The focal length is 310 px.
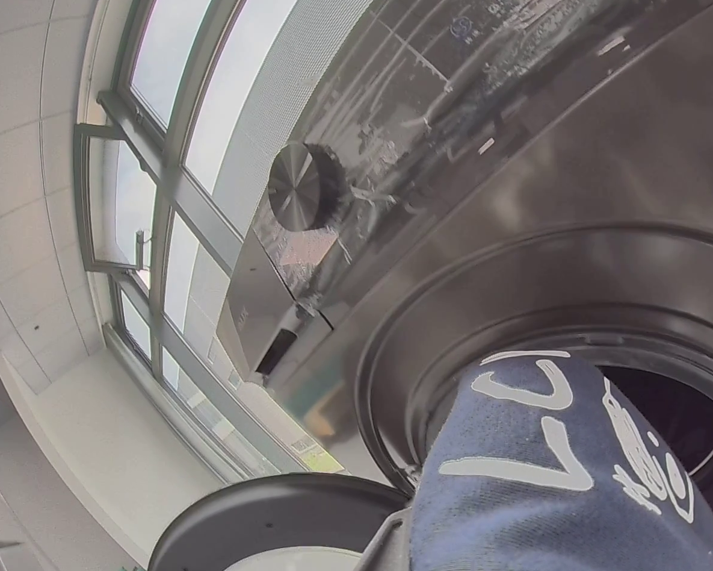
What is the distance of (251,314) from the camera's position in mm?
318

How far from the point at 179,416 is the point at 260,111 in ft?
10.99

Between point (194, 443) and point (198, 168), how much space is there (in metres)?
2.96

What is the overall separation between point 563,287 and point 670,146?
91mm

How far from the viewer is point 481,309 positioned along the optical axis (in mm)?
187

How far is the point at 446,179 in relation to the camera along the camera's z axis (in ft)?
0.52

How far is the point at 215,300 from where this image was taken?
6.349ft

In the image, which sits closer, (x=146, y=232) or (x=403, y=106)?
(x=403, y=106)

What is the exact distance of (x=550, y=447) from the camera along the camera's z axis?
5.8 centimetres

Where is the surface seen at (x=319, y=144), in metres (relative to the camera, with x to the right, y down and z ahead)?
(-0.025, -0.089, 0.196)

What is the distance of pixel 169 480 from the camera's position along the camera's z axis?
9.097 feet

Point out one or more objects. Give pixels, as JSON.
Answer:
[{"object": "shirt", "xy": [562, 491]}]

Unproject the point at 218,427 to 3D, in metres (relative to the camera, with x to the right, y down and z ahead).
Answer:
(-1.580, 1.482, 3.137)

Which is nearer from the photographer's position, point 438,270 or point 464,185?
point 464,185

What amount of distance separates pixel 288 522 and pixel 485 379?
31.3 cm

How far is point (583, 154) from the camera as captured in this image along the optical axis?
0.12m

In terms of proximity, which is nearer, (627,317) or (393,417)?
(627,317)

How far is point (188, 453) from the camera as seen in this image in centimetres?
308.8
